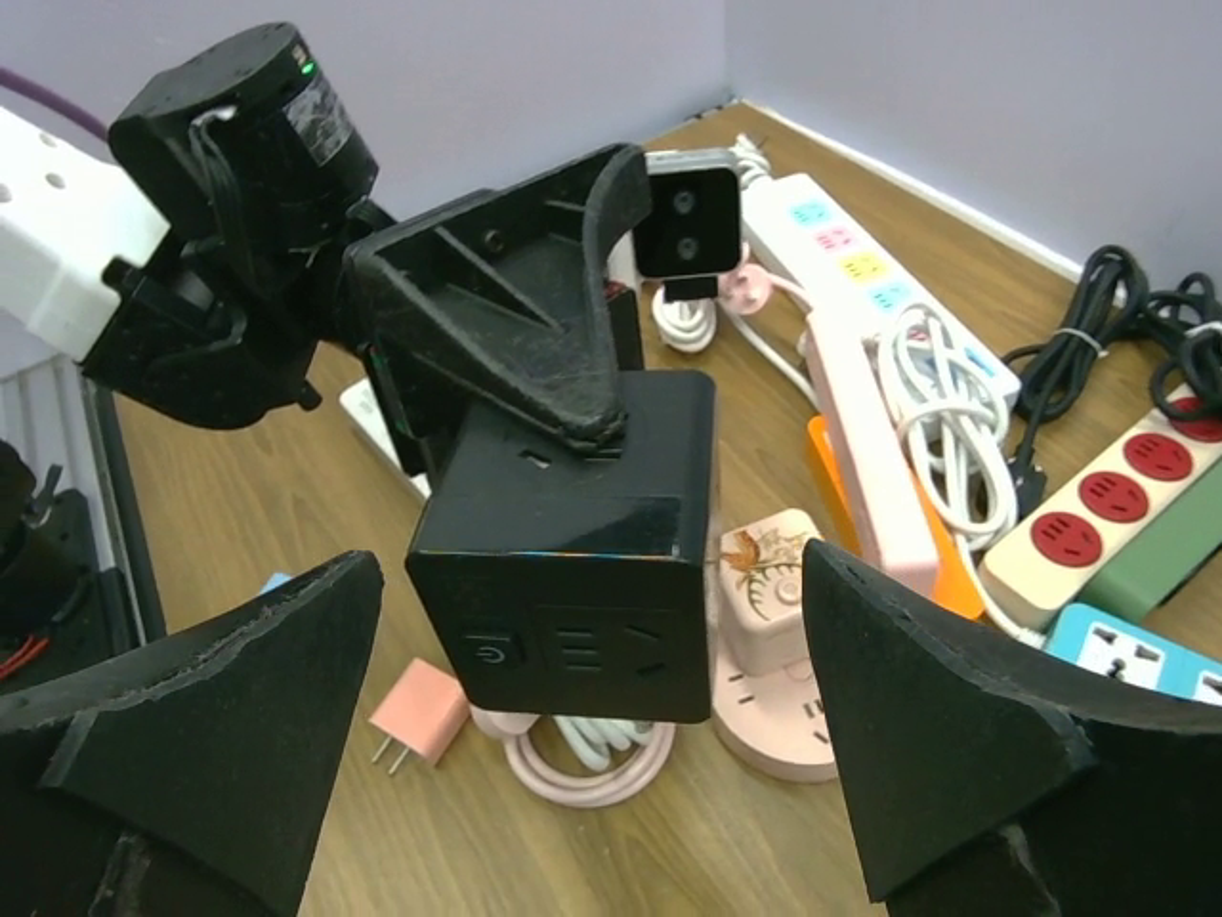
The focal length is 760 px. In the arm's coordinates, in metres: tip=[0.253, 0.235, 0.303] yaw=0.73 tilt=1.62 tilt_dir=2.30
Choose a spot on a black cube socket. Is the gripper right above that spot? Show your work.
Black cube socket: at (562, 568)
Spot straight below the gripper: (587, 561)
Offset right in the picture ≈ -0.005 m
Offset up in the picture ≈ -0.004 m
Picture right, in the arm's axes = (cos(yaw), sin(yaw)) = (cos(0.73), sin(0.73)) = (0.745, 0.667)
Picture up, in the arm's axes = (-sin(yaw), cos(yaw)) = (-0.667, 0.745)
Move = offset right × picture right + offset up × picture up = -0.005 × (0.745, 0.667) + (-0.004) × (-0.667, 0.745) = (-0.001, -0.006) m
Target = tip + move = (0.253, 0.235) + (-0.001, -0.006) = (0.252, 0.229) m
Distance to move = √((-0.001)² + (-0.006)²) = 0.006 m
Lined up (within 0.02 m)? 0.006 < 0.02, so yes
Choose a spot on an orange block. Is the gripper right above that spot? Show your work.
Orange block: at (957, 593)
Spot straight below the gripper: (587, 561)
Offset right in the picture ≈ 0.167 m
Offset up in the picture ≈ 0.137 m (measured parallel to the ground, though from here the point appears below the landing spot)
Picture right, in the arm's axes = (cos(yaw), sin(yaw)) = (cos(0.73), sin(0.73)) = (0.745, 0.667)
Picture up, in the arm's axes = (-sin(yaw), cos(yaw)) = (-0.667, 0.745)
Move = offset right × picture right + offset up × picture up = 0.167 × (0.745, 0.667) + 0.137 × (-0.667, 0.745) = (0.033, 0.213) m
Target = tip + move = (0.253, 0.235) + (0.033, 0.213) = (0.286, 0.448) m
Distance to move = √(0.033² + 0.213²) = 0.216 m
Lined up (within 0.02 m)? 0.216 ≥ 0.02, so no
